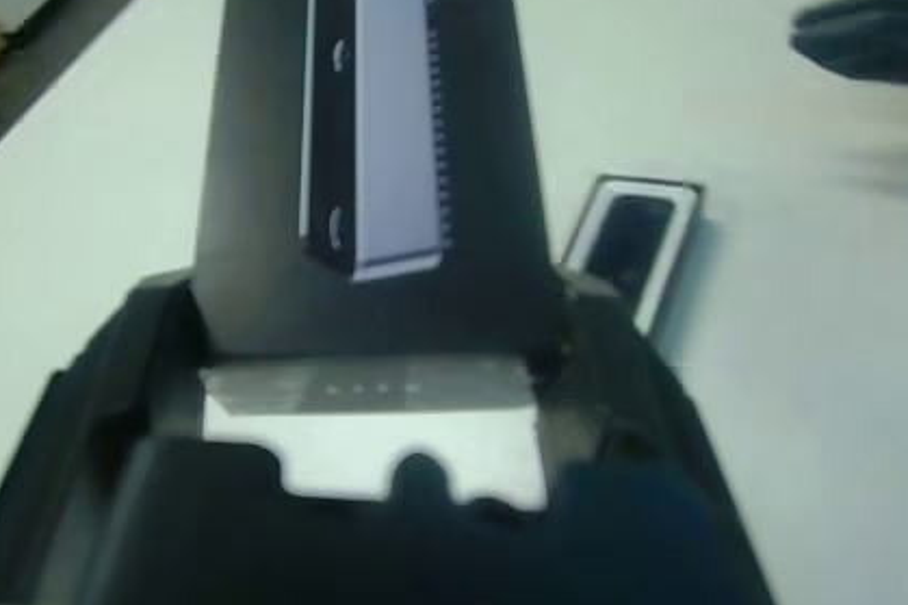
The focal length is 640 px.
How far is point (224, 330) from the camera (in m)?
0.097
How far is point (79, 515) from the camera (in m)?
0.066
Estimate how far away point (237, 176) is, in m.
0.108
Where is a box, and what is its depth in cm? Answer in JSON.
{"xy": [373, 239], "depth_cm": 10.1}
